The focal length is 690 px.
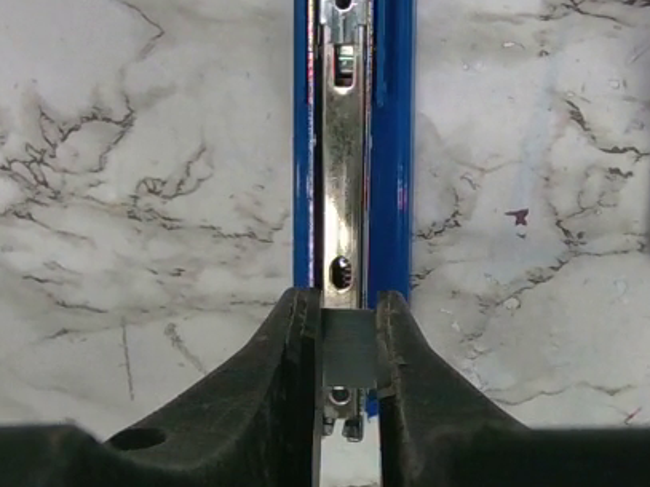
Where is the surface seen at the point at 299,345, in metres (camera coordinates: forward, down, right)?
(0.110, 0.016, -0.004)

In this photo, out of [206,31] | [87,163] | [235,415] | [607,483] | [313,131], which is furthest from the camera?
[87,163]

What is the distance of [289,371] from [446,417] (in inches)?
1.09

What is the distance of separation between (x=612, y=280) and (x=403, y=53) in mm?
94

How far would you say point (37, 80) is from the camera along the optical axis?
0.214m

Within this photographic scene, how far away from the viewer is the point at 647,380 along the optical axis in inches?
8.43

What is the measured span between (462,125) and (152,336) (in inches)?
4.92

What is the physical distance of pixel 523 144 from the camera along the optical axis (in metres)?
0.195

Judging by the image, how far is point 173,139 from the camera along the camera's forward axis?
0.213 m

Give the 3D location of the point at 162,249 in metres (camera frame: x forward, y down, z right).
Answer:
(0.227, 0.002, -0.052)

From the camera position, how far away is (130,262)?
0.231m

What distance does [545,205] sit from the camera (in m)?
0.200

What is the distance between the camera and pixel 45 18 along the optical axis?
0.677ft

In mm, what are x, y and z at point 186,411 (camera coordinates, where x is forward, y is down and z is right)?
(86, 20, -17)

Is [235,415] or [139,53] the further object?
[139,53]

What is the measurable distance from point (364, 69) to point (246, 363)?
91 mm

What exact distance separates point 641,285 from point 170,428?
0.553ft

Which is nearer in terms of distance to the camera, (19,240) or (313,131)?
(313,131)

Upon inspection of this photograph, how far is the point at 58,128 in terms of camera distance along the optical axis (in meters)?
0.218

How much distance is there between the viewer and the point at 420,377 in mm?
94

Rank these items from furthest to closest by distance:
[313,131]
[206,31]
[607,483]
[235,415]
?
[206,31] → [313,131] → [235,415] → [607,483]

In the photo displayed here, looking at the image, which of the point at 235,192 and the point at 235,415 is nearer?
the point at 235,415

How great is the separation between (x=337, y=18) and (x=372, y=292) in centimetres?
7.5
